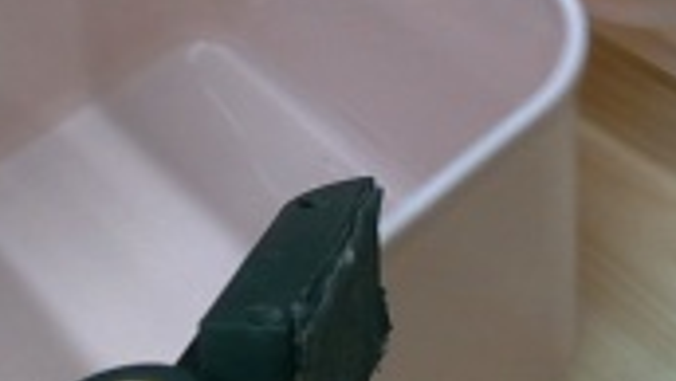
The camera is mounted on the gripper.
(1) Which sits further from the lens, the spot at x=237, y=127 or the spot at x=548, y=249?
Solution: spot at x=237, y=127
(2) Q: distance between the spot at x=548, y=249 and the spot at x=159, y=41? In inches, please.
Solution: 8.6
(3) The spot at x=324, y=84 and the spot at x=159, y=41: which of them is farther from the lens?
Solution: spot at x=159, y=41
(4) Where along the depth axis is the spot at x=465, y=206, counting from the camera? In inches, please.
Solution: 5.4
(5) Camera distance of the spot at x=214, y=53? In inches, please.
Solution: 13.6
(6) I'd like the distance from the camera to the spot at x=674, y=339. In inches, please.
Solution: 9.2
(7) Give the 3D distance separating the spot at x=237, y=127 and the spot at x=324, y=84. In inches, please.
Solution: 1.8
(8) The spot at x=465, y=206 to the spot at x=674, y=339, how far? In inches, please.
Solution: 5.1
